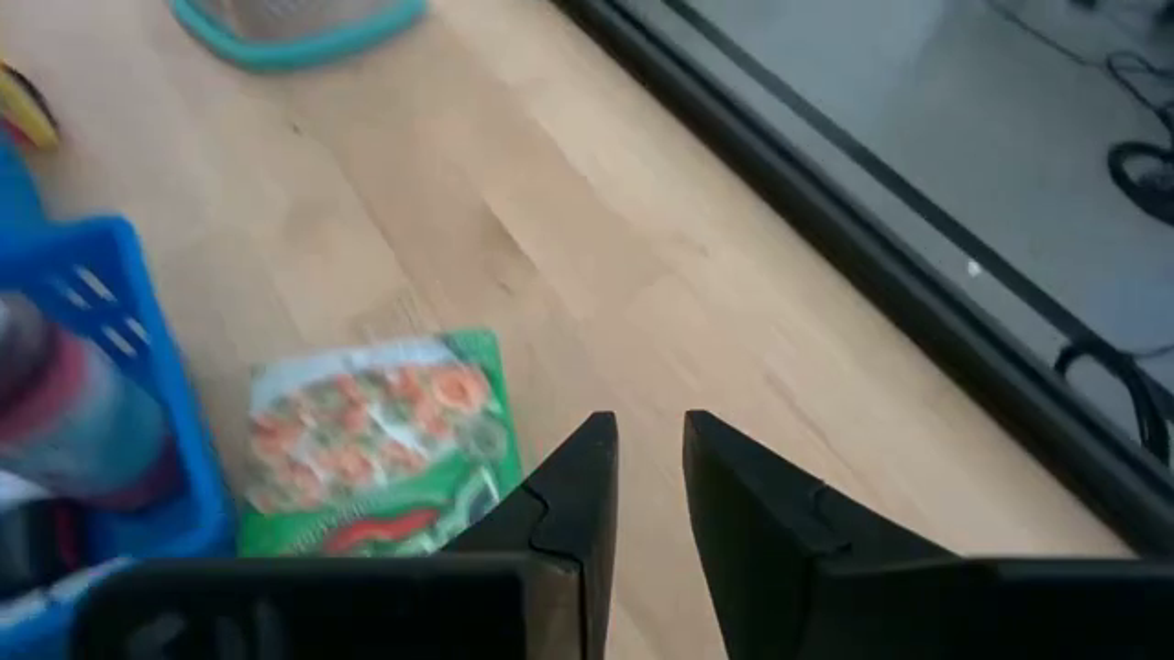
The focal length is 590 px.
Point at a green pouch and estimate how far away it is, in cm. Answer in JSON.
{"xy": [376, 440], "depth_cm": 16.1}
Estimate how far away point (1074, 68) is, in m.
1.875
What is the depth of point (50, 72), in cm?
29.1
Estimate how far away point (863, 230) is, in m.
0.250
